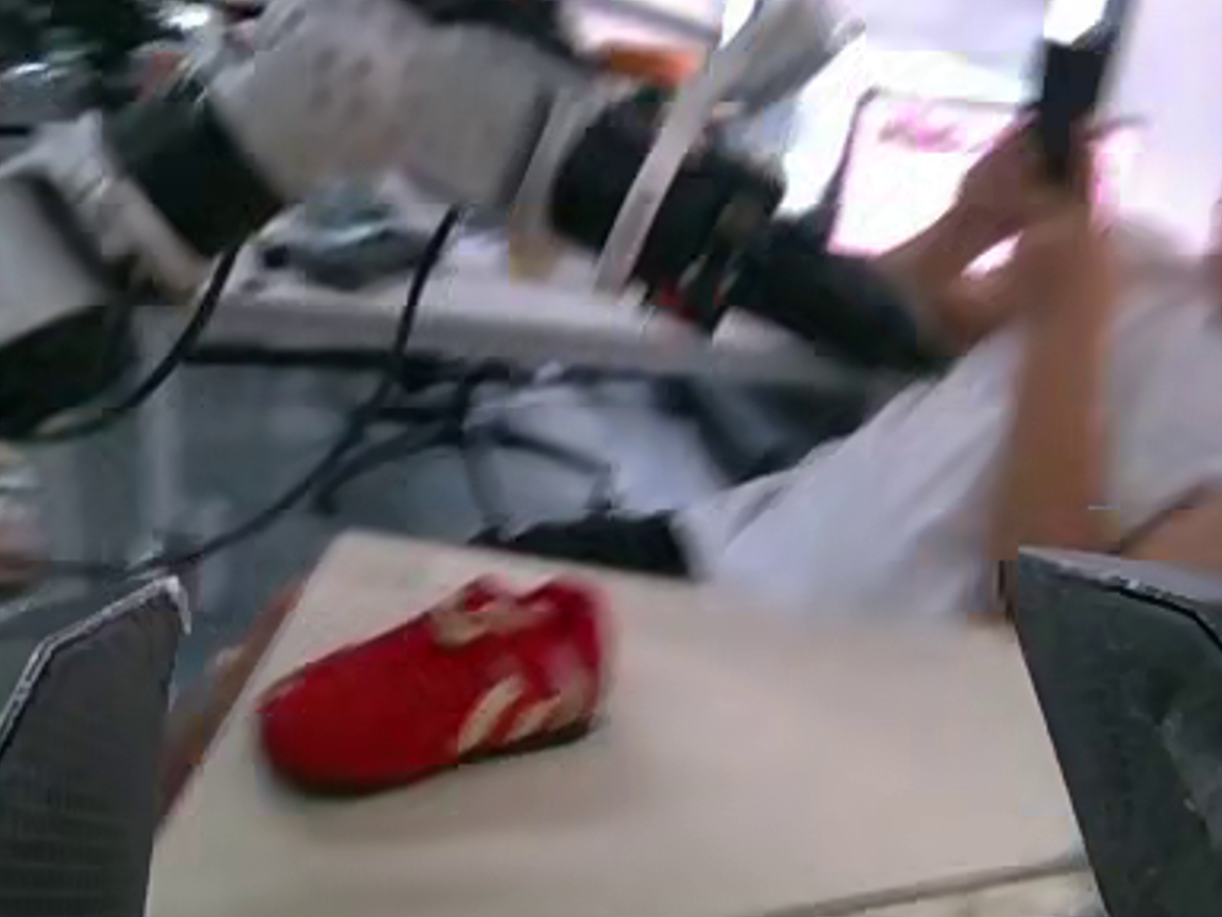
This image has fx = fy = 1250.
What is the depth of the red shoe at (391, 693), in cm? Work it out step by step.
True span ≈ 15.7 cm
Edges: (261, 728), (603, 639)
Span in pixels = √((603 − 261)² + (728 − 639)²) = 353 px
Depth = focal length × true span ÷ span in pixels = 1250 × 15.7 ÷ 353 = 55.6 cm
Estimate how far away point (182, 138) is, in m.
0.398
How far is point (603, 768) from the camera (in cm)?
55.9
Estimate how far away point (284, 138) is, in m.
0.390
